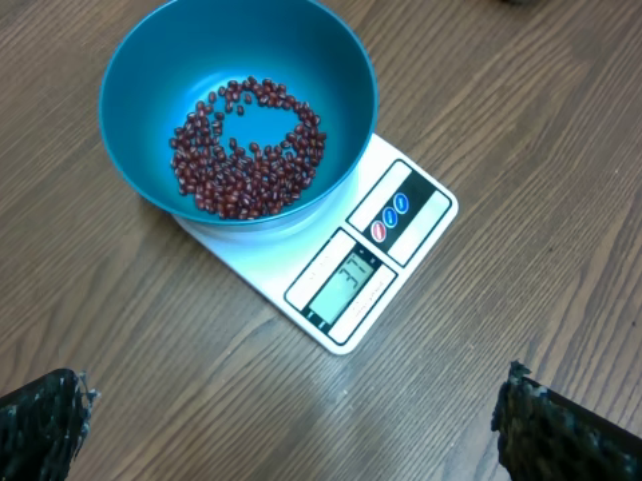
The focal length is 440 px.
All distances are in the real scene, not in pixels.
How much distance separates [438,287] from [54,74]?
0.378 m

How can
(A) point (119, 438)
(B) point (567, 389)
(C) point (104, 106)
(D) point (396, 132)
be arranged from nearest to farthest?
(C) point (104, 106)
(A) point (119, 438)
(B) point (567, 389)
(D) point (396, 132)

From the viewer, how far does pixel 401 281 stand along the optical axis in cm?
31.8

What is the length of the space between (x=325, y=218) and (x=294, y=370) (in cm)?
11.2

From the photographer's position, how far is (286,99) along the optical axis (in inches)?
12.76

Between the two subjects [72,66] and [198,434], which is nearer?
[198,434]

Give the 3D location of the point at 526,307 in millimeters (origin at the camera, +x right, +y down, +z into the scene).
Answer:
(153, 50, 332)

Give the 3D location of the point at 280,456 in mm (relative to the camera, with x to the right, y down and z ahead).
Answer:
(-28, 147, 293)

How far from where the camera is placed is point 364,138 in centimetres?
25.8

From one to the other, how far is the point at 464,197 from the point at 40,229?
34.0 centimetres

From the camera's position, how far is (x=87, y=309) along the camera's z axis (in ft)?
1.033

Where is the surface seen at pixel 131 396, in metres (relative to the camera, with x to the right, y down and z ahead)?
(-0.134, 0.110, 0.299)

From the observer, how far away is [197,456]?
0.951 ft

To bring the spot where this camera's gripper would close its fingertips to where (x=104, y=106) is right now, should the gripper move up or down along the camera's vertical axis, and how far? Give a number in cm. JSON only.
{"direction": "up", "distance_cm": 11.4}

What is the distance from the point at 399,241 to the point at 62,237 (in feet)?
0.858

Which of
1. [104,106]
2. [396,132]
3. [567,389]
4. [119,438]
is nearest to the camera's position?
[104,106]

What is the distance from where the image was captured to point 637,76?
398mm

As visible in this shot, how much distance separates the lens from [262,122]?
1.050 ft

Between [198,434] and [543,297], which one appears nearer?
[198,434]

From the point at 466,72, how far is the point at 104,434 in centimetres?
40.9

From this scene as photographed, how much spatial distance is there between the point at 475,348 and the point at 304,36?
253 millimetres

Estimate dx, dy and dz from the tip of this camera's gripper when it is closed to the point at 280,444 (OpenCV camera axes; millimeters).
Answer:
(-22, 106, 200)

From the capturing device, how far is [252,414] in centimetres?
30.0

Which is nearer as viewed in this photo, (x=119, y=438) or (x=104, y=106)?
(x=104, y=106)

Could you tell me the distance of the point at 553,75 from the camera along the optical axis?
1.294 ft

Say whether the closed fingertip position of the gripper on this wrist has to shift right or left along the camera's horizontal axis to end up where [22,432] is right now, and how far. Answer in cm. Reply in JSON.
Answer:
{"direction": "left", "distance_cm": 4.6}

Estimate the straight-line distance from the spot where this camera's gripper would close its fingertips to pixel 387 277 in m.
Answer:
0.229
